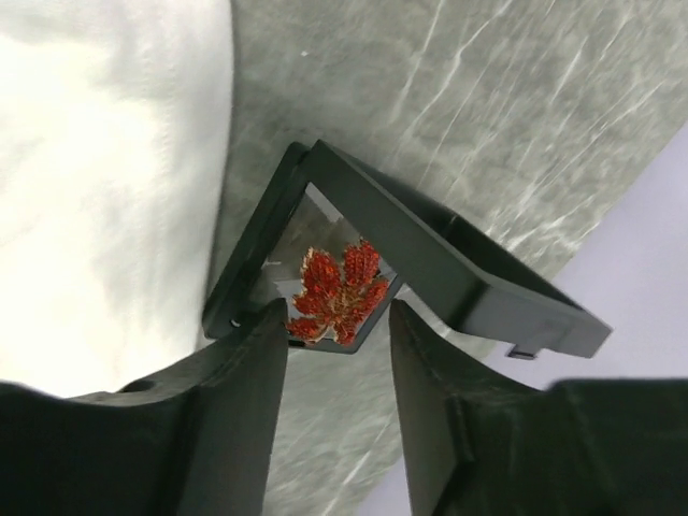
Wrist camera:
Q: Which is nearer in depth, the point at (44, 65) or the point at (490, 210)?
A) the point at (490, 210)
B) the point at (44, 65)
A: B
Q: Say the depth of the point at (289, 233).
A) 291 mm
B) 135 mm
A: B
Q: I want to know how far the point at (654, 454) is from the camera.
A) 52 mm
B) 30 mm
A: B
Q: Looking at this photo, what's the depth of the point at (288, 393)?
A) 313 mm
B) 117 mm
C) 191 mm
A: C
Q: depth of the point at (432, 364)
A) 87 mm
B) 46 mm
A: A
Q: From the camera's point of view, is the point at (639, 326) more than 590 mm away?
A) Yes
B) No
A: B
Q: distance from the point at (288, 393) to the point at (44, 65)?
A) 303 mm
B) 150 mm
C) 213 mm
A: B
